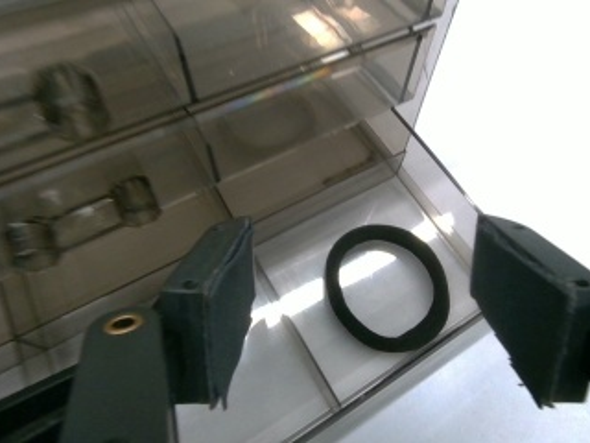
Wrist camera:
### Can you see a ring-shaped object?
Yes, there is a ring lying between your gripper fingers.

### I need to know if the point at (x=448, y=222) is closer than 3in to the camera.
Nope.

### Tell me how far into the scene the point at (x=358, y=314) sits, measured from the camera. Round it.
6in.

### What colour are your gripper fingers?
Black or very dark grey

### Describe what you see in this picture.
Your two dark gripper fingers are around an open clear compartment holding a black ring, next to a see-through plastic drawer unit with handles on a white surface.

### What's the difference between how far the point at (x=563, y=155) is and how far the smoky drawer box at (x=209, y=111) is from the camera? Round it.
3in.

